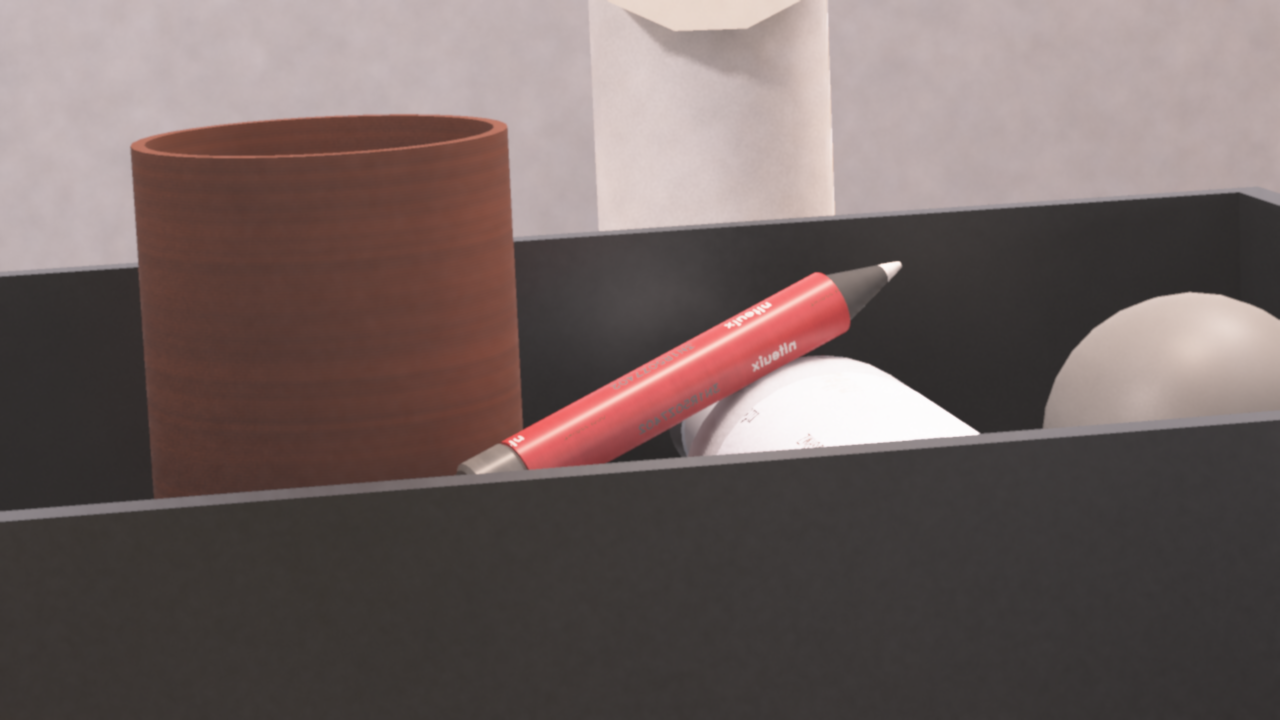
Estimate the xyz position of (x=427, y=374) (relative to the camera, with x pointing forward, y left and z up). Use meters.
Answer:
(0.755, 0.045, -0.003)

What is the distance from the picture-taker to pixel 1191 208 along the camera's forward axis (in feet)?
3.016

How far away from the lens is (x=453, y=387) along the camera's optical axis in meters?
0.759

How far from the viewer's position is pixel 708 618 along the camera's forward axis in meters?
0.608

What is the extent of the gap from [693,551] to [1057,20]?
11.633ft

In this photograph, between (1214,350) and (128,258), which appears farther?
(128,258)

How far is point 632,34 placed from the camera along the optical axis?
3.179ft

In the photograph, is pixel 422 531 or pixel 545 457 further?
pixel 545 457

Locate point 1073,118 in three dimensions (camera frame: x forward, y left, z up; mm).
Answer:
(4117, -499, 278)

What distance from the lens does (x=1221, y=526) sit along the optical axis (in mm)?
622

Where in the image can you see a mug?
[325,300]

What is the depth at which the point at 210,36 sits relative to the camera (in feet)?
12.767

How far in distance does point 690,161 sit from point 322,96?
2.992 metres

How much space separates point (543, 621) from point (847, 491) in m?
0.056

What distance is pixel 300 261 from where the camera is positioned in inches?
29.27

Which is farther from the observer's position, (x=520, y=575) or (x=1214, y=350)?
(x=1214, y=350)

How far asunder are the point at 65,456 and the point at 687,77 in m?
0.203

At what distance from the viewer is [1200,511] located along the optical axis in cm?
62.1
